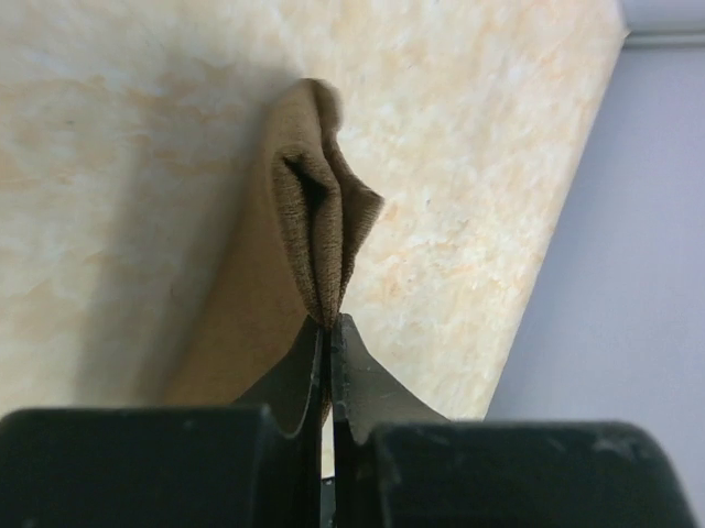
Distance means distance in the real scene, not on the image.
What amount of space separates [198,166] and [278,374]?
0.773 feet

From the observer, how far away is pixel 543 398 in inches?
31.75

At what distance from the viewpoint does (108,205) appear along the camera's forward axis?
26.3 cm

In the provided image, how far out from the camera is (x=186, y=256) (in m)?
0.308

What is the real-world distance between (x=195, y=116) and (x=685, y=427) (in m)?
0.765

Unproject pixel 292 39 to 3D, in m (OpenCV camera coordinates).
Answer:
(-0.042, -0.155, 0.324)

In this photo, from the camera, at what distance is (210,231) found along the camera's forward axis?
31.8cm

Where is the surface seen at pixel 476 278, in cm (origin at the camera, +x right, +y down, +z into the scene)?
(15.9, 1.9, 62.6)

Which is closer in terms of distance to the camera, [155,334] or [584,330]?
[155,334]

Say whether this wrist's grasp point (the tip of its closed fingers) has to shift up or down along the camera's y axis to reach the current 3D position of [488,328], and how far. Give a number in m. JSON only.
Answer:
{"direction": "down", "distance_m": 0.074}

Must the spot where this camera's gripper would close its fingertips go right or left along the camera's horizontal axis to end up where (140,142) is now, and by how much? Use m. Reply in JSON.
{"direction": "left", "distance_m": 0.115}

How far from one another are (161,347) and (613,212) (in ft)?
2.449

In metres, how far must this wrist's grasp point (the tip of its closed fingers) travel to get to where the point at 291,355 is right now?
0.044

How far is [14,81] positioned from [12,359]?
144 millimetres

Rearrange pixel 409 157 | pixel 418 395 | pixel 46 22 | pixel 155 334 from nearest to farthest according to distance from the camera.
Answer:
pixel 46 22 → pixel 155 334 → pixel 409 157 → pixel 418 395

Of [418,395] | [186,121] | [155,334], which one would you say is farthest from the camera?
[418,395]

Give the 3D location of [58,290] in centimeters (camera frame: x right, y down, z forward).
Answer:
(-16.4, 1.5, 25.6)

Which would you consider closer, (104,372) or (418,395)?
(104,372)

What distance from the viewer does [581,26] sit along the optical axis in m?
0.654

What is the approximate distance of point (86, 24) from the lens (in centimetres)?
23.2

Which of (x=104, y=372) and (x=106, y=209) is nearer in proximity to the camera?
(x=106, y=209)

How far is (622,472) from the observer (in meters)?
0.032

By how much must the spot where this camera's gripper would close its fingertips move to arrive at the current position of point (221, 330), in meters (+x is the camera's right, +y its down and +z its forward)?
(-0.081, 0.025, 0.167)

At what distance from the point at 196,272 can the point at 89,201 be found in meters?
0.084

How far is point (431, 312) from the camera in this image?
564 mm

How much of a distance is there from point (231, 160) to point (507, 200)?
0.423m

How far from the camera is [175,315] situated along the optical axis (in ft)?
1.031
